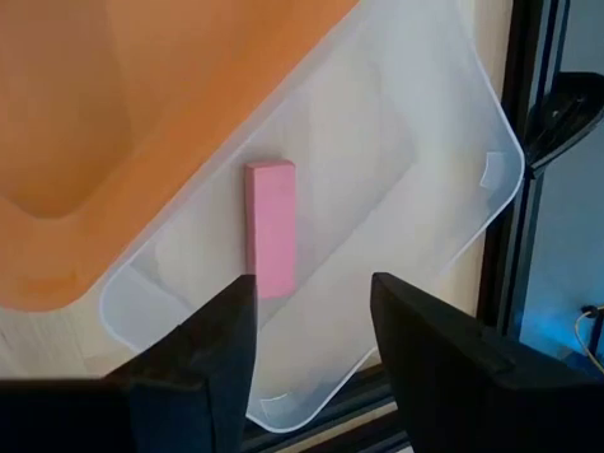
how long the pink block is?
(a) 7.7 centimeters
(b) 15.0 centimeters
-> a
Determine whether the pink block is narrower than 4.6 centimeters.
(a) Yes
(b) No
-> a
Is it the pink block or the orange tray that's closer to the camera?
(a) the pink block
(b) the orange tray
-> b
